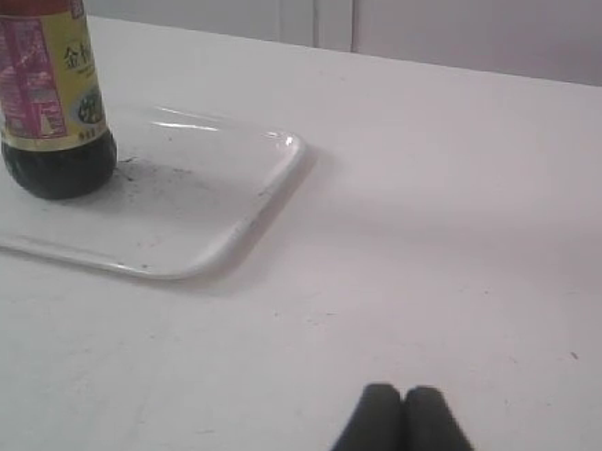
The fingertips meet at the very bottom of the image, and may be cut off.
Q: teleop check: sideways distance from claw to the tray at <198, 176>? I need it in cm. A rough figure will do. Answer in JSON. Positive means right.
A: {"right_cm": -14}
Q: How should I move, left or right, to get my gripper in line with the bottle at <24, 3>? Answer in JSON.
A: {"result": "left"}
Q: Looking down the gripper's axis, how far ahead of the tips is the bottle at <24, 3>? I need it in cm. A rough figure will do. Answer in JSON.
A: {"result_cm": 29}
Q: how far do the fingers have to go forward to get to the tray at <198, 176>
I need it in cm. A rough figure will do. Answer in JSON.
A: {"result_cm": 36}
